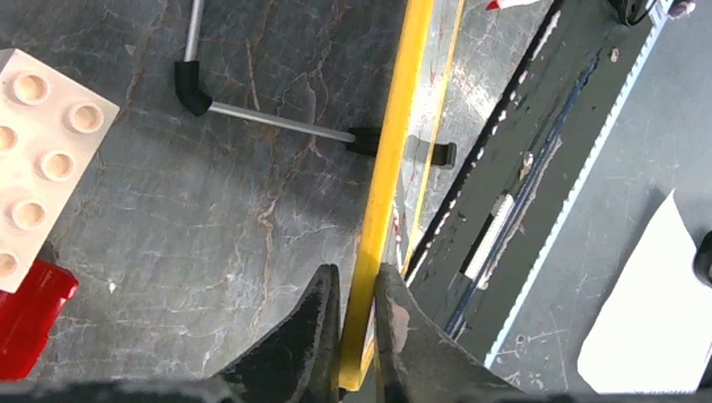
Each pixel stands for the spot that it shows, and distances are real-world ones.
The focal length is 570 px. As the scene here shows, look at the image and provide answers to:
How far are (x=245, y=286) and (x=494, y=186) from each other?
20.2cm

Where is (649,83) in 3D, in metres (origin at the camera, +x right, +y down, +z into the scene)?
(0.270, -0.108, 0.518)

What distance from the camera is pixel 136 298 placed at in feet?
0.879

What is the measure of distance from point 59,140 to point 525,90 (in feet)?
1.085

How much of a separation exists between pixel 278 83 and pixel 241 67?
0.85 inches

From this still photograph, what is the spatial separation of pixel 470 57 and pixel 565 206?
0.554ft

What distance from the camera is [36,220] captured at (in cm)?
16.7

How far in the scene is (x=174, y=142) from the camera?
10.42 inches

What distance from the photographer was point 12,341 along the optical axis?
0.708 ft

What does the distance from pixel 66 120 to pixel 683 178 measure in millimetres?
611

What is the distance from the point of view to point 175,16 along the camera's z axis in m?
0.254

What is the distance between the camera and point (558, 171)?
455mm

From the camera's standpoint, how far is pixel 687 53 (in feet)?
1.812

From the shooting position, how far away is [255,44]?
0.280 metres

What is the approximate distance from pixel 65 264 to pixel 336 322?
0.188 metres

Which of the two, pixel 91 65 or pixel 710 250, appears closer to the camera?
pixel 91 65

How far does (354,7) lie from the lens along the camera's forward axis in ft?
1.019

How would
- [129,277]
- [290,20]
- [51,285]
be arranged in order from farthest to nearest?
[290,20]
[129,277]
[51,285]

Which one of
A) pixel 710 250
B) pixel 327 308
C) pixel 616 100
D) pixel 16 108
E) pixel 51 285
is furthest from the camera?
pixel 710 250

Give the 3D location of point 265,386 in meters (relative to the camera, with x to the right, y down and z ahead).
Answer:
(-0.012, 0.024, 0.075)

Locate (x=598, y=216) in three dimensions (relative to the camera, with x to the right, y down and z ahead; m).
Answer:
(0.216, 0.014, 0.504)

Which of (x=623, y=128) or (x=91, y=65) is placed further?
(x=623, y=128)

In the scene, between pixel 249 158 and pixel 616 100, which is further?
pixel 616 100
